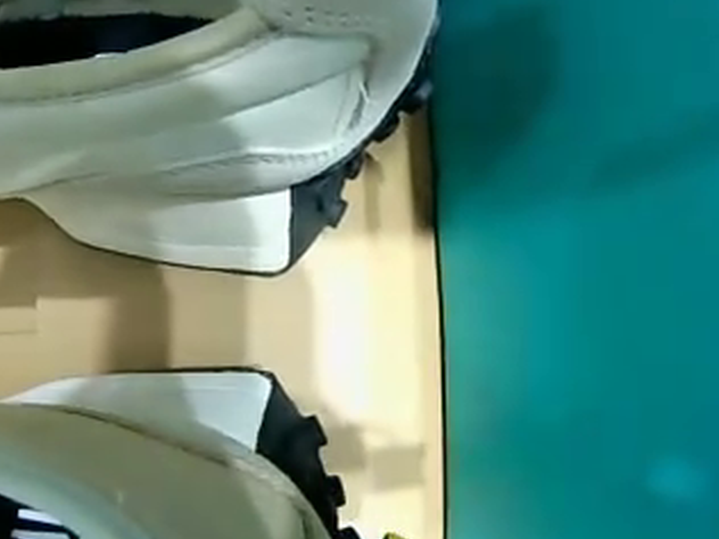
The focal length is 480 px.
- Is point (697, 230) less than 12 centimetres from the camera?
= Yep
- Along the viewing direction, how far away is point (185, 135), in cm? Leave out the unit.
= 8.3
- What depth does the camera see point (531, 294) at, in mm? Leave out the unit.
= 126
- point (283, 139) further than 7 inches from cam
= Nope
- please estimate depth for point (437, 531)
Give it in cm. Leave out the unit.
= 16.2
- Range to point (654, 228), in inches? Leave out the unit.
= 3.4
